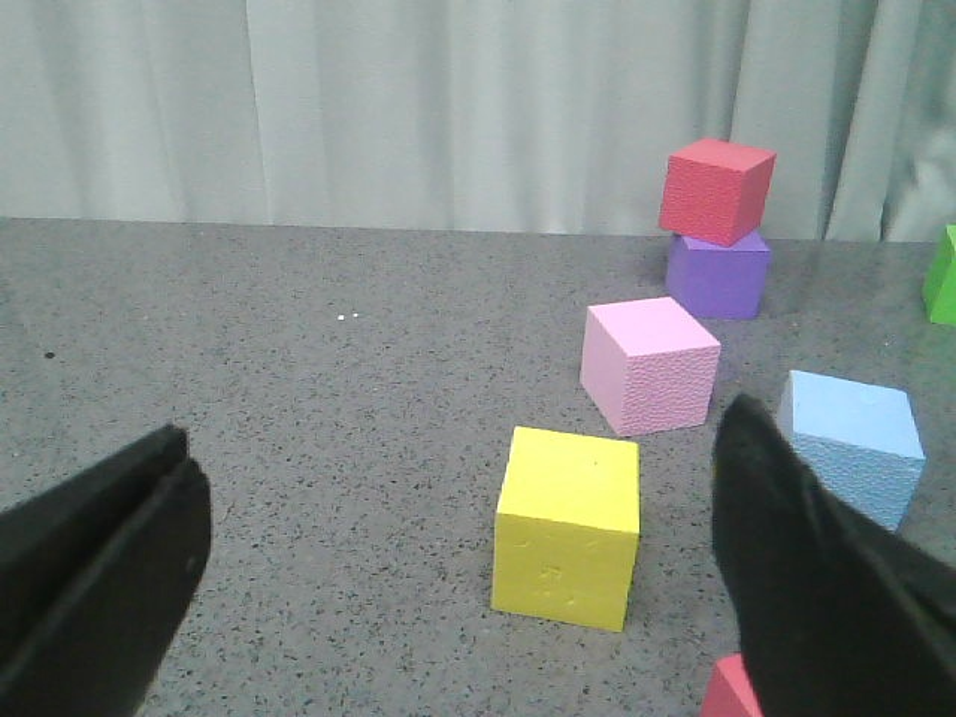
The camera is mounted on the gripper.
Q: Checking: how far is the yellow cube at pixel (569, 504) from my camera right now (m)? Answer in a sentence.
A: It's roughly 0.315 meters from the lens.
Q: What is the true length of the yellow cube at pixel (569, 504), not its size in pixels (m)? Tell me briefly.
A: Looks like 0.083 meters.
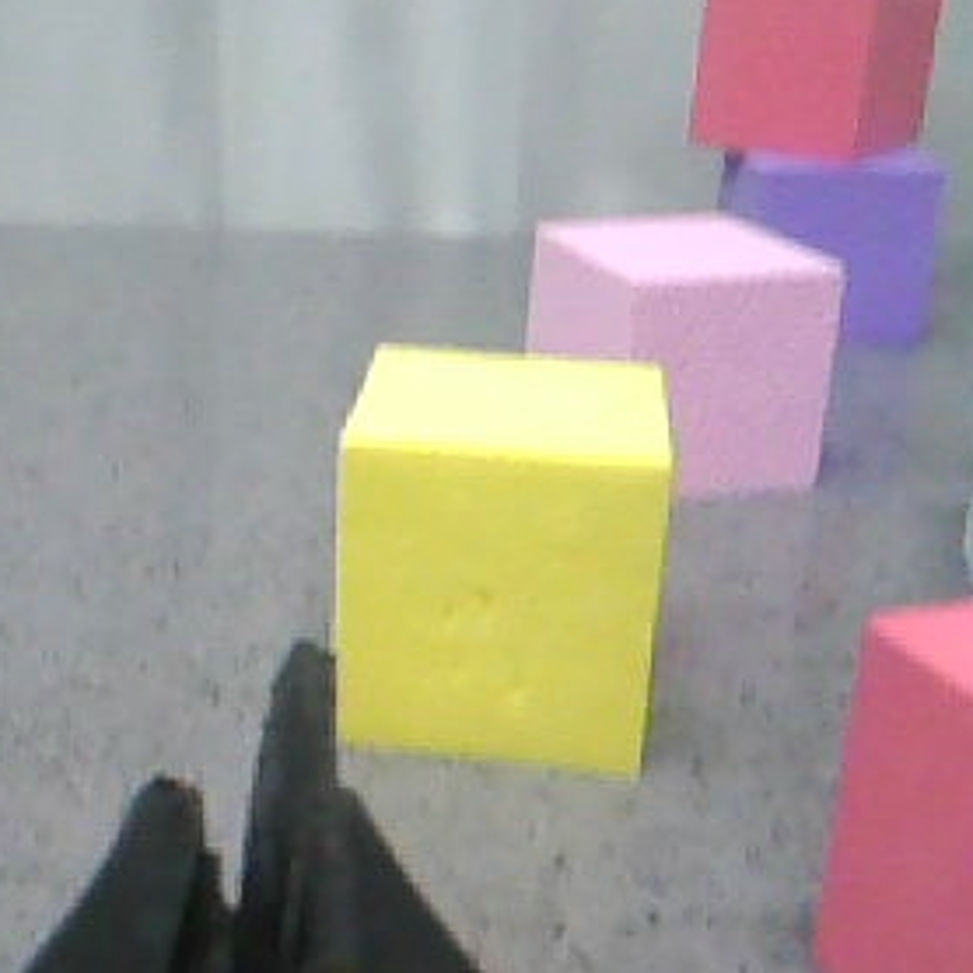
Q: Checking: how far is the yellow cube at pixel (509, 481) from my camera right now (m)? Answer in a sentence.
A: It's roughly 0.310 meters from the lens.
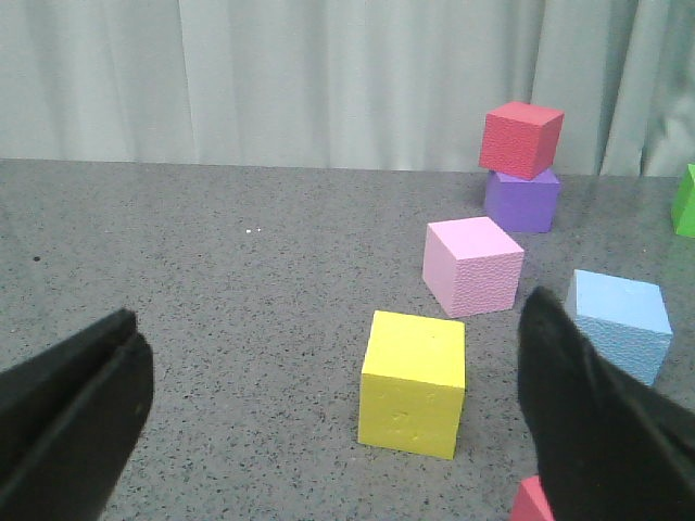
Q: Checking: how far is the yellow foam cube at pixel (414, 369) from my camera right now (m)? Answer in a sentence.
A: It's roughly 0.314 meters from the lens.
